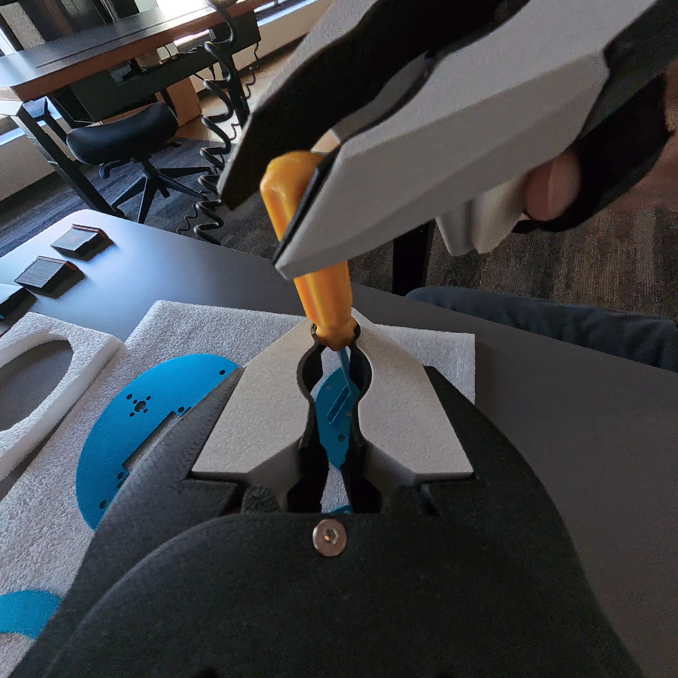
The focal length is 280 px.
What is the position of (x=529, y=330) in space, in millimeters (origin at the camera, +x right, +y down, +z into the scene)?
(233, -11, 349)

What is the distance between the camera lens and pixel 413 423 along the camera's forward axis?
7.6cm

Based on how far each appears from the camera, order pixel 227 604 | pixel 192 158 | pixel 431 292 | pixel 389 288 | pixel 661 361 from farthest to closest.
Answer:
1. pixel 192 158
2. pixel 389 288
3. pixel 431 292
4. pixel 661 361
5. pixel 227 604

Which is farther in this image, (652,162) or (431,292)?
(431,292)

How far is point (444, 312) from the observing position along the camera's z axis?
0.220 m

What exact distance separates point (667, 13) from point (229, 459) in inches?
4.29

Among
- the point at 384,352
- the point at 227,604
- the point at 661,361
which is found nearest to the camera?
the point at 227,604

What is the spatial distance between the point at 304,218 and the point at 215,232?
1782 millimetres

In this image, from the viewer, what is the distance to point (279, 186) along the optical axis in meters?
0.063

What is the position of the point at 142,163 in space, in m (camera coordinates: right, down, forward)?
(-1.056, -0.940, 1.526)

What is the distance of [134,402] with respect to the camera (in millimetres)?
207

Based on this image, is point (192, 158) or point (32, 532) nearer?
point (32, 532)

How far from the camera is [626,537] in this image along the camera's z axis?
0.434 feet

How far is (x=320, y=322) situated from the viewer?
0.339 feet

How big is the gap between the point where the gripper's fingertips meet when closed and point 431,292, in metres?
0.345

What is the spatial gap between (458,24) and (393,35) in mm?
20

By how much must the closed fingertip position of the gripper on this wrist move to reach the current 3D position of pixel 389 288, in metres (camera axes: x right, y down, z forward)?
(0.212, -0.196, 1.036)

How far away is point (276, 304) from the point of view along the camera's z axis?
0.250 m

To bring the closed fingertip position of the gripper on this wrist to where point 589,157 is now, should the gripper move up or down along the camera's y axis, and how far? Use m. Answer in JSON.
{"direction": "up", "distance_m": 0.028}

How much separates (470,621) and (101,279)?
1.308 ft

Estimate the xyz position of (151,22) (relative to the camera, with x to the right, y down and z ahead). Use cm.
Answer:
(-74.1, -124.9, 112.4)

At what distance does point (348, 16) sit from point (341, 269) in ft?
0.189

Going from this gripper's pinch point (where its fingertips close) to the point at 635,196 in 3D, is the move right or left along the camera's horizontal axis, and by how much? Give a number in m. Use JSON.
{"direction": "right", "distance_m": 0.111}

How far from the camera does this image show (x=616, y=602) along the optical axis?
12.1 cm

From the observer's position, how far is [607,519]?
13.7cm

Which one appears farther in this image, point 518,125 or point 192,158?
point 192,158

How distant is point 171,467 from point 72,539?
17.1 cm
